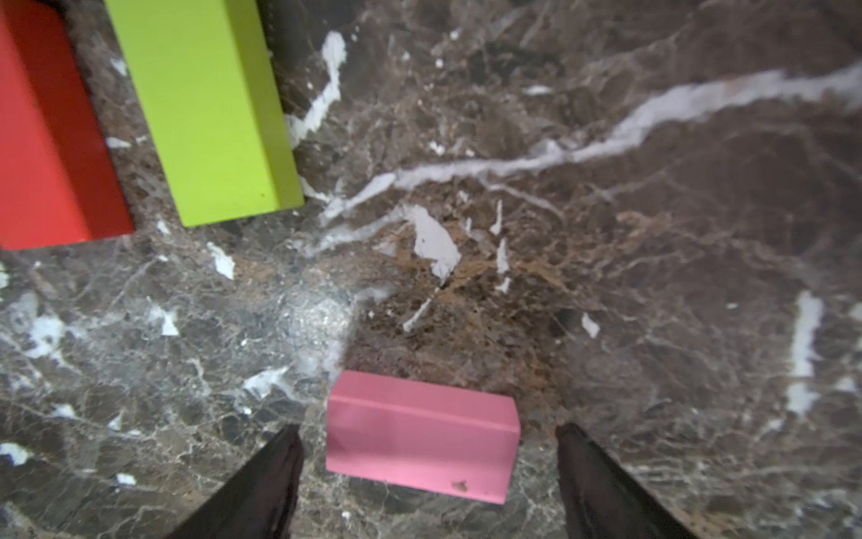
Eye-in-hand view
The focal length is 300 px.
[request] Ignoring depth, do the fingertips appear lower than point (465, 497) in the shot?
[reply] no
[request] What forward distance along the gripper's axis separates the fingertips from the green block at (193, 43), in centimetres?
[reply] 2.2 centimetres
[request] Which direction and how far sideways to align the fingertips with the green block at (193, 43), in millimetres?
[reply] left 56 millimetres
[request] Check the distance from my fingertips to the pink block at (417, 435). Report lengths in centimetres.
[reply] 0.7 centimetres
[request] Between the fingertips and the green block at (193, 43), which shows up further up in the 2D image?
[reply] the green block at (193, 43)
